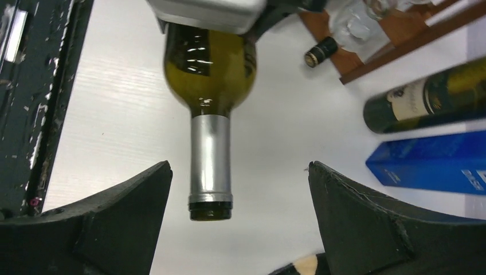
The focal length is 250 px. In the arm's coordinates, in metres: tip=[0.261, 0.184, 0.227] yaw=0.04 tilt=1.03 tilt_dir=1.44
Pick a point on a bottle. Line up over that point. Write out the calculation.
Bottle: pixel (442, 98)
Where the gripper would land: (232, 166)
Gap right in the picture: about 0.282 m
Gap up in the picture: about 0.084 m
Picture right, in the arm's axes = (cos(yaw), sin(yaw)) = (cos(0.04), sin(0.04)) = (0.999, 0.040)
Picture up, in the arm's axes = (-sin(yaw), cos(yaw)) = (-0.040, 0.999)
Move = gap right * picture right + gap up * picture up = 0.282 * (0.999, 0.040) + 0.084 * (-0.040, 0.999) = (0.278, 0.095) m
Target = tip + move = (0.261, 0.184) + (0.278, 0.095) = (0.539, 0.279) m
Distance to move = sqrt(0.278^2 + 0.095^2) = 0.294 m
Lined up to begin with (within 0.02 m)? 0.294 >= 0.02, so no
